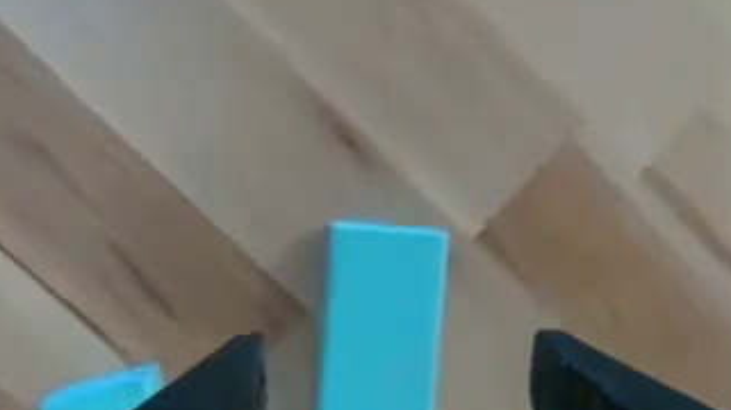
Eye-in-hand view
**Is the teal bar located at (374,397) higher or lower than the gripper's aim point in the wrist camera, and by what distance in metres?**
down by 0.051 meters

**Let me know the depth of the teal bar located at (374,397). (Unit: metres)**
0.192 meters

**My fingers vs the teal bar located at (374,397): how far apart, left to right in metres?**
left by 0.001 meters

